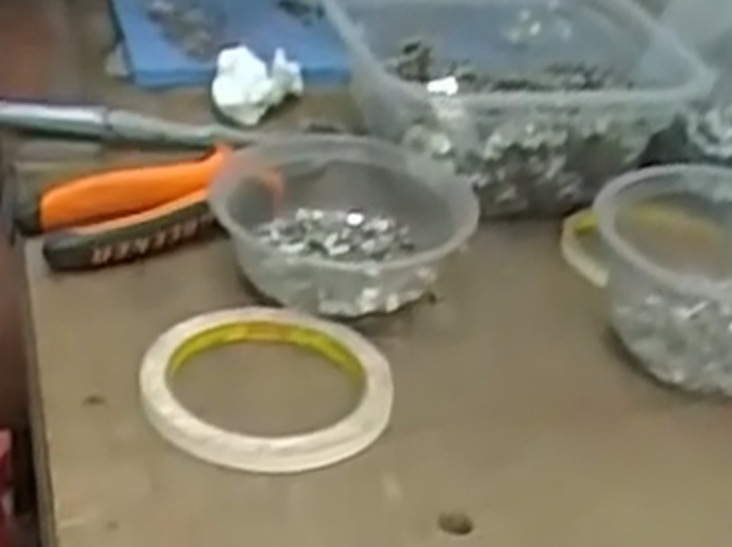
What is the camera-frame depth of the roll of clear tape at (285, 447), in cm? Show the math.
Edge pixels: (139, 390), (393, 390)
True size across the line of sight ≈ 10.2 cm
Apparent size = 393 - 139 = 254 px
Focal length ≈ 1410 px
Distance from the camera = focal length * true size / apparent size = 1410 * 10.2 / 254 = 56.6 cm
